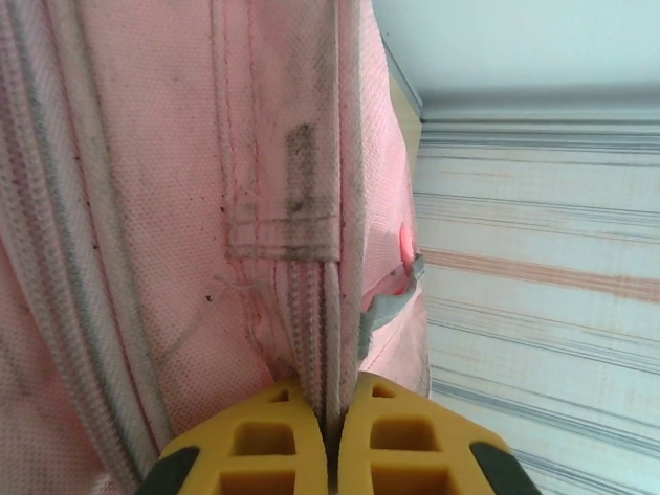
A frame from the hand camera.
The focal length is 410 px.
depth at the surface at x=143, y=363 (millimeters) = 80
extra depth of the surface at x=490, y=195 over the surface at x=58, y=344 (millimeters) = 643
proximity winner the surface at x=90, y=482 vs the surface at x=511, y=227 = surface at x=90, y=482
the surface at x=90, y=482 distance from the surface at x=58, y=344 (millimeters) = 30
